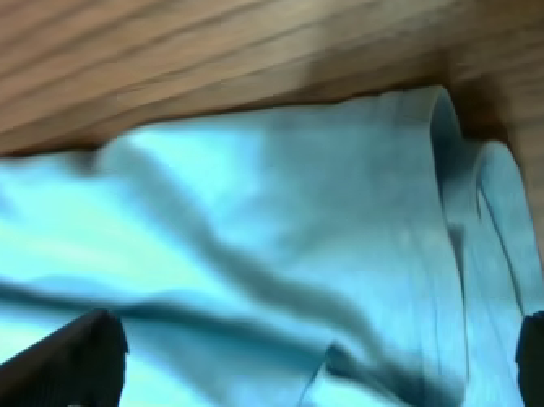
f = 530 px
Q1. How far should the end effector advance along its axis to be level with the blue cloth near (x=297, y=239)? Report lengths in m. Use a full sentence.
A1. The forward offset of the blue cloth near (x=297, y=239) from the gripper's fingertips along the gripper's pointing direction is 0.062 m.

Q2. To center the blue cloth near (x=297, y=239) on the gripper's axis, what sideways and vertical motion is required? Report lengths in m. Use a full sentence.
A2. The in-plane displacement from the gripper axis to the blue cloth near (x=297, y=239) amounts to 0.007 m left and 0.021 m down.

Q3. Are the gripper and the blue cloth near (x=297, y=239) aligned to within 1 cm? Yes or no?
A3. no

